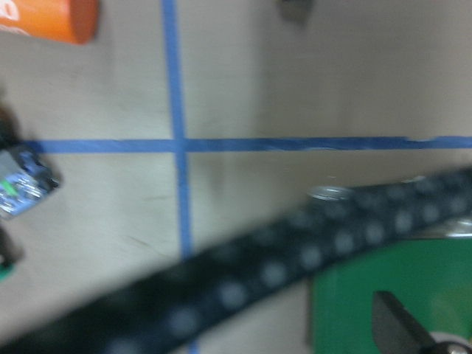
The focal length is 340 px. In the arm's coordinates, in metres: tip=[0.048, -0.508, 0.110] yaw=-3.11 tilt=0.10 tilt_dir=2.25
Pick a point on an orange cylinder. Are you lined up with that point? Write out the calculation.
Orange cylinder: at (56, 20)
Going straight down, the gripper lands at: (245, 222)
Error right in the picture ≈ -0.112 m
Error up in the picture ≈ 0.141 m
Picture right, in the arm's axes = (cos(yaw), sin(yaw)) = (cos(-3.11), sin(-3.11)) = (-1.000, -0.032)
Picture up, in the arm's axes = (-sin(yaw), cos(yaw)) = (0.032, -1.000)
Move = error right × picture right + error up × picture up = -0.112 × (-1.000, -0.032) + 0.141 × (0.032, -1.000) = (0.117, -0.137) m
New position = tip + move = (0.048, -0.508) + (0.117, -0.137) = (0.165, -0.645) m
Distance to move = √(0.117² + (-0.137)²) = 0.180 m
Lined up (within 0.02 m)? 0.180 ≥ 0.02, so no
